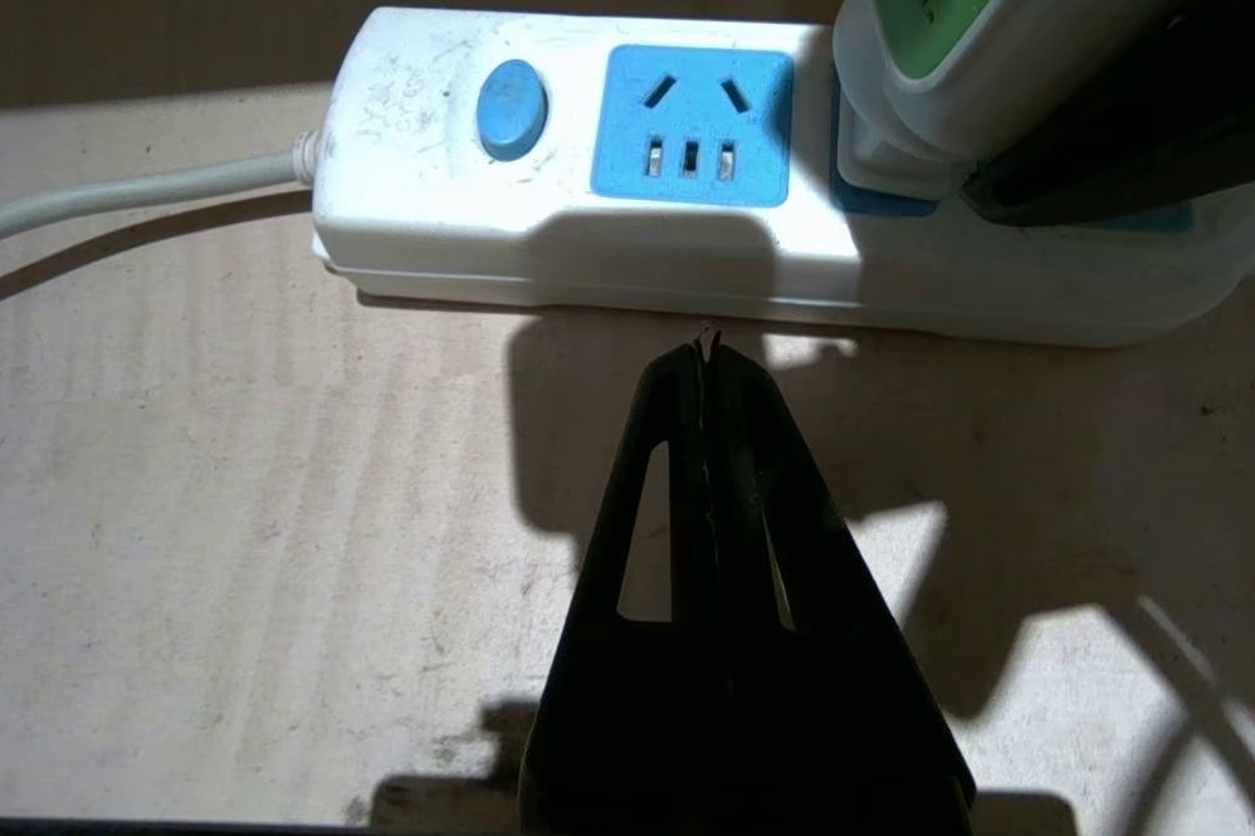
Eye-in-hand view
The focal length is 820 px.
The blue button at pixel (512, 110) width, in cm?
1.3
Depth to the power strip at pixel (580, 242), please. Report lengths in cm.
14.1
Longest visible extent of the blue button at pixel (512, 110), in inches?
0.7
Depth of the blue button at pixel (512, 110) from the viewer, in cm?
14.0
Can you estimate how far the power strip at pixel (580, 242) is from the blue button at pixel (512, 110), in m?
0.025
